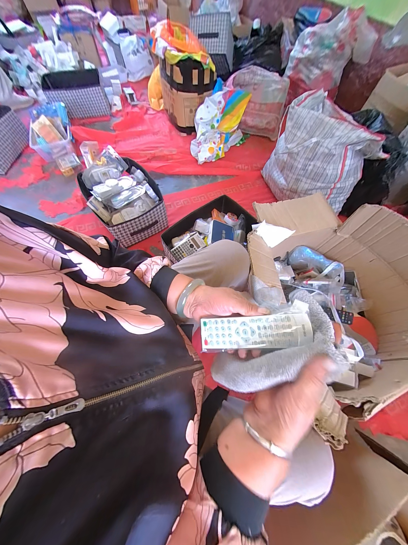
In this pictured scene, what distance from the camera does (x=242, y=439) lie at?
0.218 meters

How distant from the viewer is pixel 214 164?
1257 mm

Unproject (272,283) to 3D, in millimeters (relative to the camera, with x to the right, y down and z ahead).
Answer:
(179, 28, 457)

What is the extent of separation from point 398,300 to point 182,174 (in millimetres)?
1293

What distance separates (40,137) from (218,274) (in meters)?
1.700

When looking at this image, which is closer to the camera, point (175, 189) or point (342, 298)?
point (342, 298)

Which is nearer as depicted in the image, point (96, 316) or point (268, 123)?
point (96, 316)

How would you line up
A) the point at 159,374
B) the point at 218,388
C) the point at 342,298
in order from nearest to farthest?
the point at 159,374
the point at 218,388
the point at 342,298

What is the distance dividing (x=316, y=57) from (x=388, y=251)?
4.945 feet

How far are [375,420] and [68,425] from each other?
1.071 meters

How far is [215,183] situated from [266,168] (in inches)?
13.23

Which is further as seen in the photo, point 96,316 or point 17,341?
point 96,316

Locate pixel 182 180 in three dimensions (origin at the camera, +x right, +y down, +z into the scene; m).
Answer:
(-0.150, -0.638, 1.217)

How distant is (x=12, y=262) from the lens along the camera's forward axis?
151 mm

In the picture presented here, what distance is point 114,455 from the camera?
146 mm

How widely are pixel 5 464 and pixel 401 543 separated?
988 millimetres

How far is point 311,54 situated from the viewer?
1.169 metres

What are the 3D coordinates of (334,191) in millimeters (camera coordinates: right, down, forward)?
(648, -404, 870)

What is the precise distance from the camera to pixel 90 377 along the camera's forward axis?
0.161m

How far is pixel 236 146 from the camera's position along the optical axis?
1.335 m

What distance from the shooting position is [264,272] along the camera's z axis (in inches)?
17.73

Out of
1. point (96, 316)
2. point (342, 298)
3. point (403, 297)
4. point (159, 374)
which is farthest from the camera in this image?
point (342, 298)

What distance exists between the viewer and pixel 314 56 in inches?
45.90
